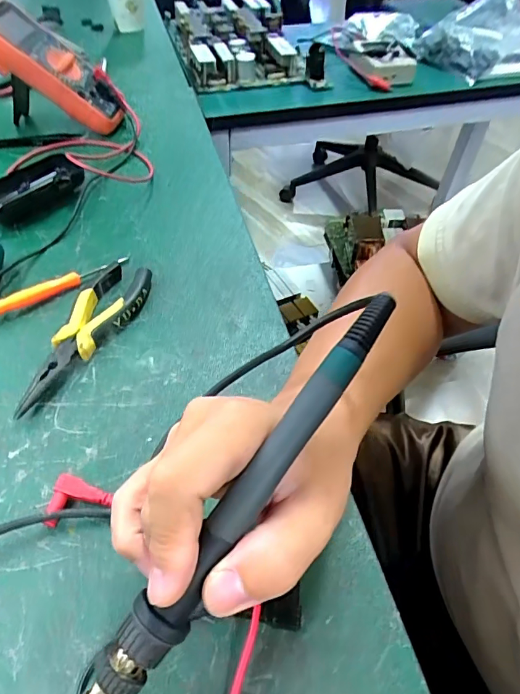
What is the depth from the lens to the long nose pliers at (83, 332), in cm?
35.6
